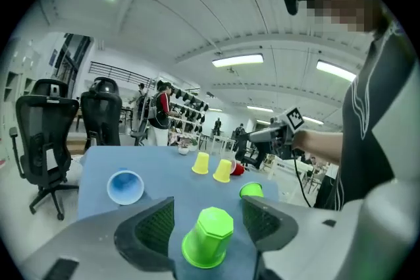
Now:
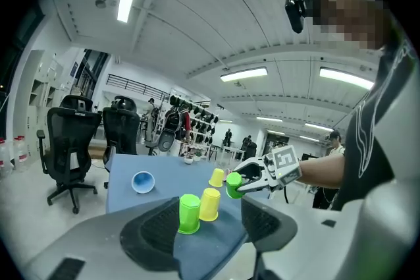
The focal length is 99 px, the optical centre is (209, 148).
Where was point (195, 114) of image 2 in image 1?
[184, 101]
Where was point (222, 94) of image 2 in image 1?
[213, 81]
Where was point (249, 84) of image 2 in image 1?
[242, 71]
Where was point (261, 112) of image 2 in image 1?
[252, 101]
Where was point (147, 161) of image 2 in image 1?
[133, 152]
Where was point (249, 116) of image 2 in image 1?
[239, 105]
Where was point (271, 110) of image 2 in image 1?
[262, 99]
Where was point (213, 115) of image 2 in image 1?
[203, 103]
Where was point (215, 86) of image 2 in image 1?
[206, 72]
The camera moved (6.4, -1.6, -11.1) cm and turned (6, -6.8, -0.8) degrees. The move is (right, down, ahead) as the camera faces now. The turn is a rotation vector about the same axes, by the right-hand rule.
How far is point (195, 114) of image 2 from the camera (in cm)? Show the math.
In image 1: (184, 101)
Lens distortion: small
Without the rotation = (184, 101) rotated by (-6, 6.8, 0.8) degrees = (198, 114)
Shift in x = 198 - 195 = 3 px, too small to triangulate
Estimated depth ≈ 305.1 cm
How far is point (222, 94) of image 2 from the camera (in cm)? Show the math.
In image 1: (213, 81)
Lens distortion: too large to triangulate
Estimated depth ≈ 395.8 cm
